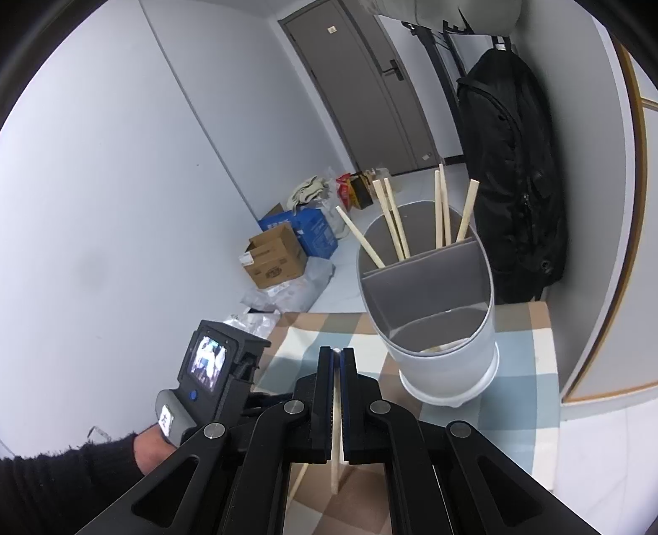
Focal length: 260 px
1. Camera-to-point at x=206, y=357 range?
The point at x=206, y=357 appears at a camera distance of 202 millimeters.
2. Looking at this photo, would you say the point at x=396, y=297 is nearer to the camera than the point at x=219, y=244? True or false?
True.
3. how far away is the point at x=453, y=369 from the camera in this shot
The range from the camera to the point at x=453, y=369 is 175 millimeters.
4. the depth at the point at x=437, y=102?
The point at x=437, y=102 has a depth from the camera of 1741 millimeters.
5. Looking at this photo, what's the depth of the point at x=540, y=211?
In this image, the depth of the point at x=540, y=211 is roughly 292 millimeters.
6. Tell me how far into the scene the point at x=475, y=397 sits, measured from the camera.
The point at x=475, y=397 lies at roughly 205 millimeters from the camera.
